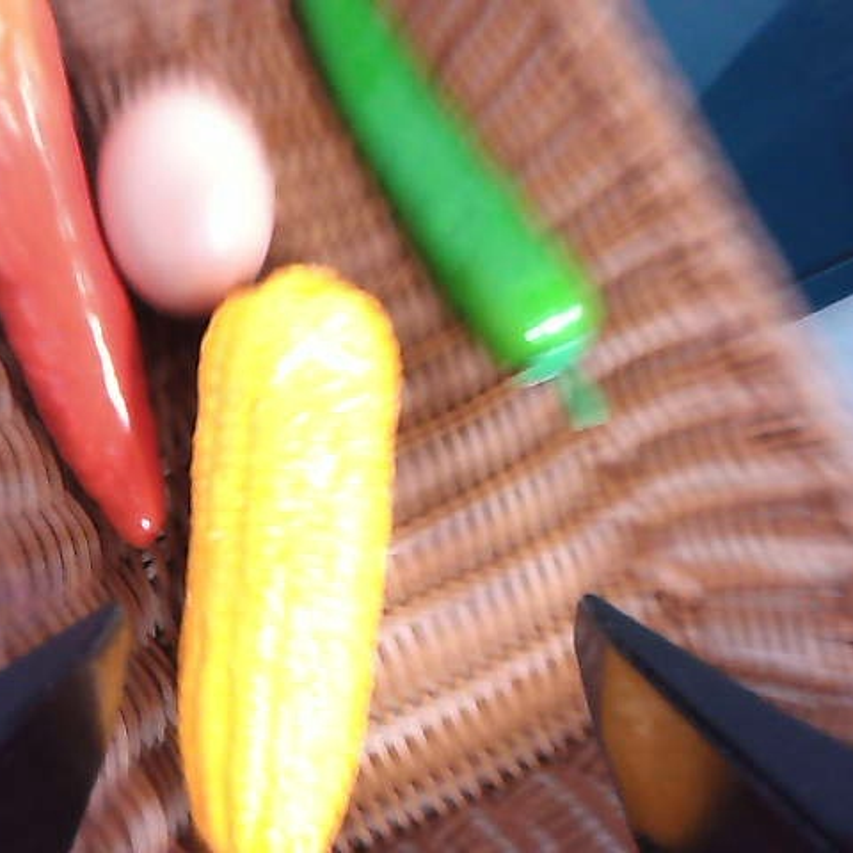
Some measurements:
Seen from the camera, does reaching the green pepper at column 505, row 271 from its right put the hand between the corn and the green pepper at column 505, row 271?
no
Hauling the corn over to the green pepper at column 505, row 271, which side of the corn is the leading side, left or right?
right
